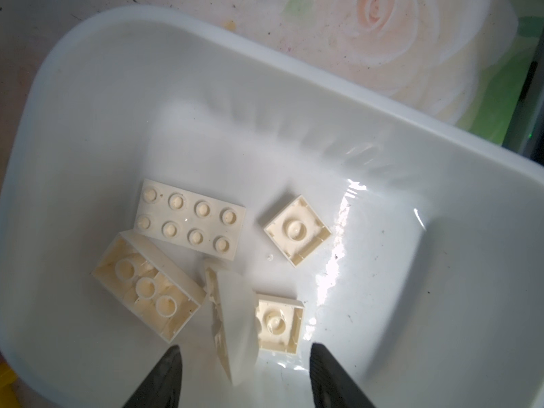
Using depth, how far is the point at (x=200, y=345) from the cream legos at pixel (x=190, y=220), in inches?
3.2
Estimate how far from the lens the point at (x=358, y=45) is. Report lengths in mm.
163
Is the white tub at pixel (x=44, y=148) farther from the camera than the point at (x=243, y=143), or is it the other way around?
point at (x=243, y=143)
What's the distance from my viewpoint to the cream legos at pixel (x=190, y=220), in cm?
13.1
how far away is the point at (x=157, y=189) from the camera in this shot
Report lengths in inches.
5.2
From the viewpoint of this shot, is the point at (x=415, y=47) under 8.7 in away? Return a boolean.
true
